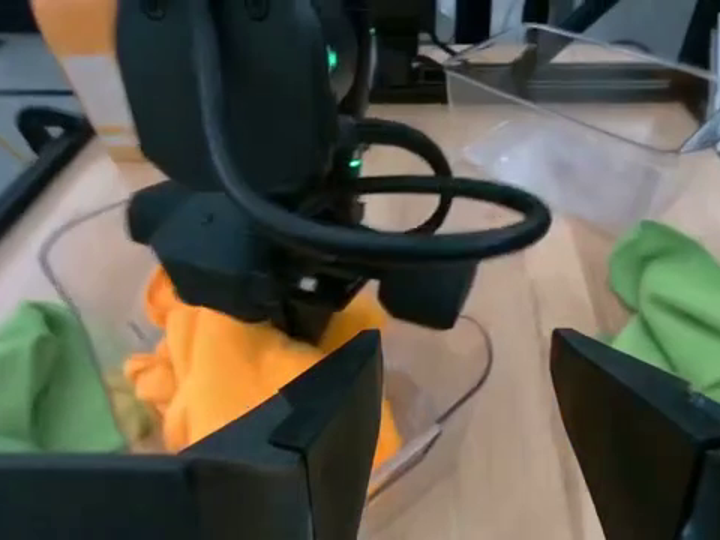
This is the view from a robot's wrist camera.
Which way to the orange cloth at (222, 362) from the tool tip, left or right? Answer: left
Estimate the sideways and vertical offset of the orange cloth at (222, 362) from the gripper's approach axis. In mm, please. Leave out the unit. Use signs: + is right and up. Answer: [-110, -69]
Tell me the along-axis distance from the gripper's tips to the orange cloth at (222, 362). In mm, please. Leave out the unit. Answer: 118
